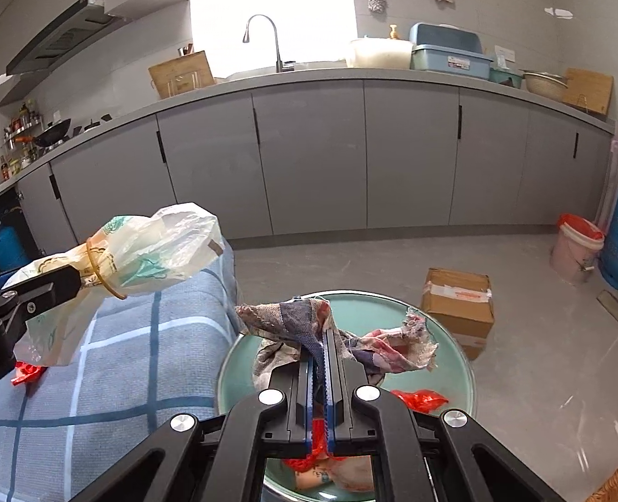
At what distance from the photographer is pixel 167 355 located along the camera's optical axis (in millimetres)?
236

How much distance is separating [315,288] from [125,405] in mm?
922

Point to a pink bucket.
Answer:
(575, 249)

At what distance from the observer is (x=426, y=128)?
100.1cm

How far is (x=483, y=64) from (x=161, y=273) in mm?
1572

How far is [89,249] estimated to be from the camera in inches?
4.80

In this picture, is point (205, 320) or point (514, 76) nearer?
point (205, 320)

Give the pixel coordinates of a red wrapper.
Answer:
(422, 399)

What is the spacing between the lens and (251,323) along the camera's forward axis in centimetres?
10.9

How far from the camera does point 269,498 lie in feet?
0.550

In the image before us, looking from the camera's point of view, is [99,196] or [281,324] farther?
[99,196]

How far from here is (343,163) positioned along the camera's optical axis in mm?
1101

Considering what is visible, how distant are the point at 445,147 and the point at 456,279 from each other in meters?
0.599

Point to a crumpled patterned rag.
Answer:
(362, 341)

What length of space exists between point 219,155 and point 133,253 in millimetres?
1068

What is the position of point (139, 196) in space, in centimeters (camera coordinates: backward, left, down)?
(-116.7, 80.7, -27.0)

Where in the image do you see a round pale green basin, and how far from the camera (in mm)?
(450, 373), 219 mm

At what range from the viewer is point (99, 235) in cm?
12.8

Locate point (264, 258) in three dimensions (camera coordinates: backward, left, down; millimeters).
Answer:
(-1283, 200, 35)

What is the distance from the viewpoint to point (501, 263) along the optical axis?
1.080 m

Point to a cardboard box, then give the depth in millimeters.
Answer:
(459, 311), 674 millimeters

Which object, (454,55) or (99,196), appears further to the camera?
(99,196)
